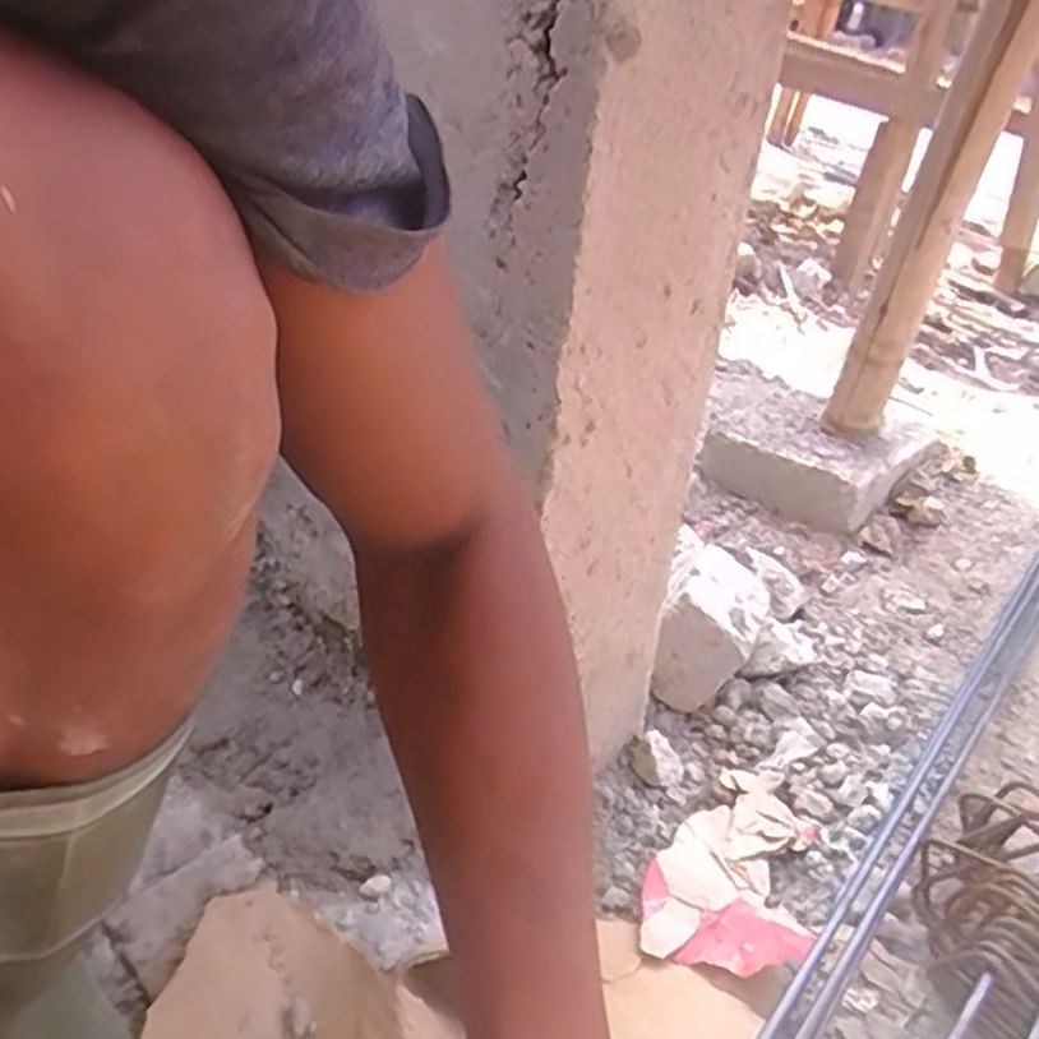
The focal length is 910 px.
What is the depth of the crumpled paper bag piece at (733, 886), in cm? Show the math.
Endpoints: (727, 769), (729, 973)
Actual size: about 13.5 cm
Size in pixels = sqrt((729 - 727)^2 + (973 - 769)^2) = 204 px
Distance from the camera = focal length * actual size / size in pixels = 910 * 13.5 / 204 = 60.2 cm
